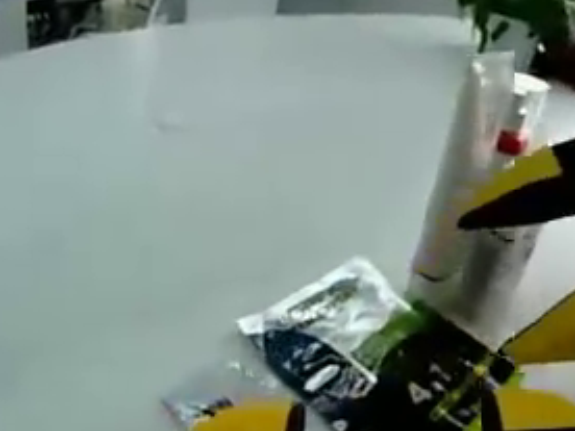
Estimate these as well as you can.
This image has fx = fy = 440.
For the potted plant at column 517, row 3 versus the spot at pixel column 386, row 90, closer to the camera is the spot at pixel column 386, row 90.
Of the spot at pixel column 263, row 280 and the spot at pixel column 336, row 225, the more remote from the camera is the spot at pixel column 336, row 225.
The spot at pixel column 253, row 36 sits 97.4 centimetres from the camera.
A straight line from the spot at pixel column 386, row 90 to the potted plant at column 517, row 3 would be 48.7 centimetres long.
In camera coordinates, the spot at pixel column 336, row 319 has a depth of 29.8 centimetres.
